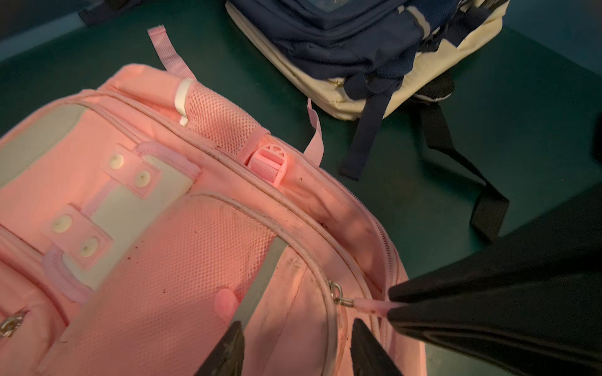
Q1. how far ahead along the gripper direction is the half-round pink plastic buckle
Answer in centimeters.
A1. 11 cm

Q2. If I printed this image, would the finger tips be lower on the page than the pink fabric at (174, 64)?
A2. yes

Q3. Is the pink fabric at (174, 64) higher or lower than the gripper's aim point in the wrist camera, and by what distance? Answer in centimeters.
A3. 10 cm up

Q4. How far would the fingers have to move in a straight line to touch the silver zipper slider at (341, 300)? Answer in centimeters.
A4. 4 cm

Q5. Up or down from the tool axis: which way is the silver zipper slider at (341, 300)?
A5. down

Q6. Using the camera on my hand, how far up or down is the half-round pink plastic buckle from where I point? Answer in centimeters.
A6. 3 cm up

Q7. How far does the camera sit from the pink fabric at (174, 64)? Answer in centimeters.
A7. 28 cm

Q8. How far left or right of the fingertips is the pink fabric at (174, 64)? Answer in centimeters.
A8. 16 cm to the left

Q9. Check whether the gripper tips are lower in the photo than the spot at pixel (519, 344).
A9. no

